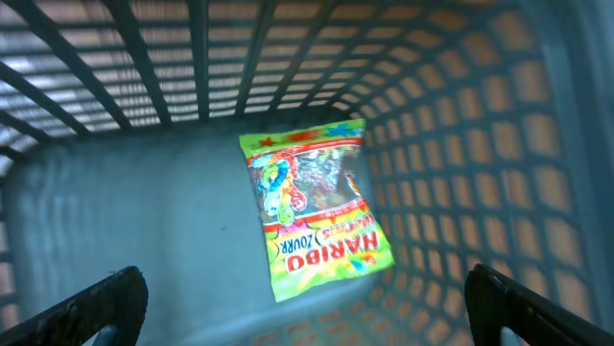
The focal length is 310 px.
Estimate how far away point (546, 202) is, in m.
0.20
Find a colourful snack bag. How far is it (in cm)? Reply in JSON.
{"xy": [327, 243], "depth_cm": 33.9}
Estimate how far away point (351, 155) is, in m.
0.35
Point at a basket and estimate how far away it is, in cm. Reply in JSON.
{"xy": [141, 80], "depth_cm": 21.5}
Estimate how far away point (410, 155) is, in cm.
31.1
